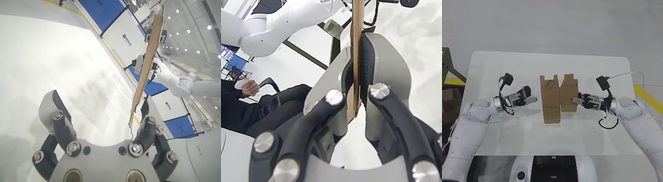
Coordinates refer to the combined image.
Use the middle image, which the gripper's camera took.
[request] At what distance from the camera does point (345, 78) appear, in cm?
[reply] 10.2 centimeters
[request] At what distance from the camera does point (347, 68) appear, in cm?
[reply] 10.4 centimeters
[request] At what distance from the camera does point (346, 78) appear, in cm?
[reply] 10.3 centimeters
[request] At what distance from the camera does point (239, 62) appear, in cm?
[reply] 464.3 centimeters
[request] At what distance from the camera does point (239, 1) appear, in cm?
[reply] 551.7 centimeters
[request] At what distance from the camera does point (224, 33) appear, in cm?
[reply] 51.7 centimeters
